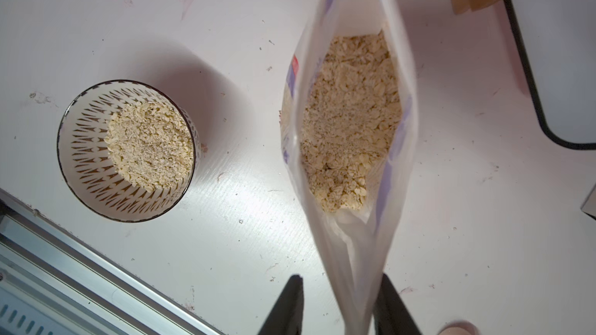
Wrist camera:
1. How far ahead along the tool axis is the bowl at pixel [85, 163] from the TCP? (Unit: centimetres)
13.6 centimetres
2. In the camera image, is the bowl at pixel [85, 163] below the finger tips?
no
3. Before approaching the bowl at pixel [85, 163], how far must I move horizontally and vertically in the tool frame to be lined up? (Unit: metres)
0.226 metres left; 0.032 metres down
